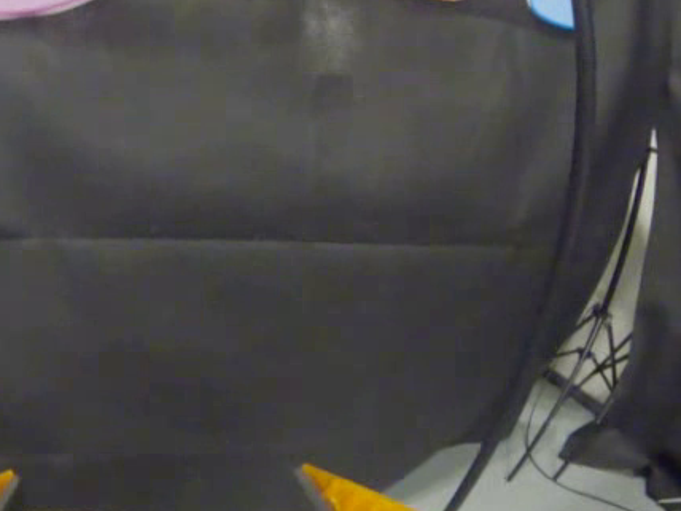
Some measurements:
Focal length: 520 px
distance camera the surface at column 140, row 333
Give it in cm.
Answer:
Around 56.3 cm.
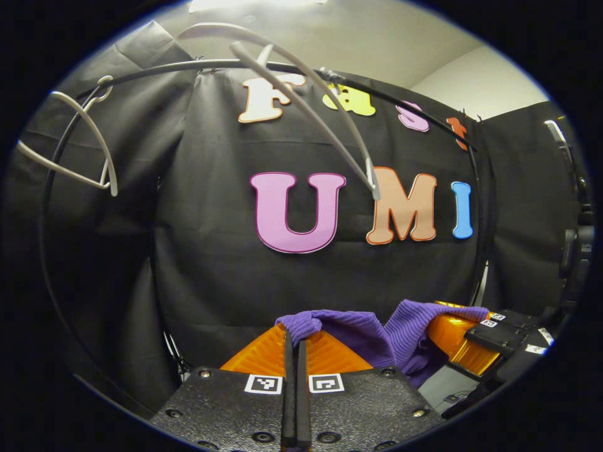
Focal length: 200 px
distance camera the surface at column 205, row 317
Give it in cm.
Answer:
Around 51.8 cm.
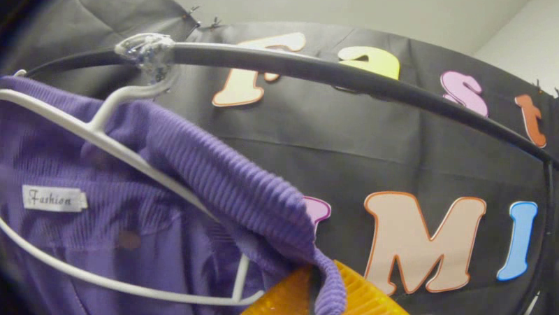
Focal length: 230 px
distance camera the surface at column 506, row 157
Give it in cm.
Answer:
Around 40.0 cm.
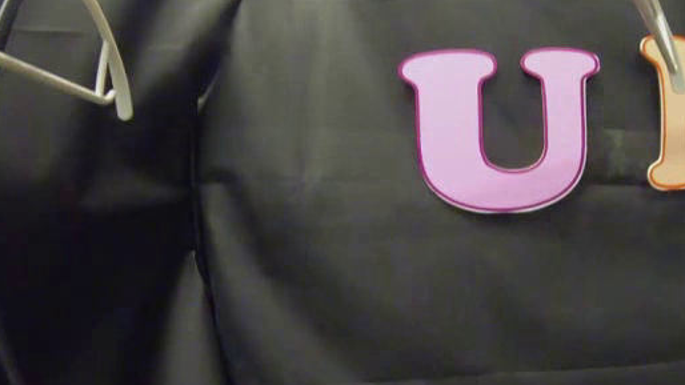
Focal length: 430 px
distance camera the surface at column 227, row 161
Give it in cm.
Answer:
Around 63.9 cm.
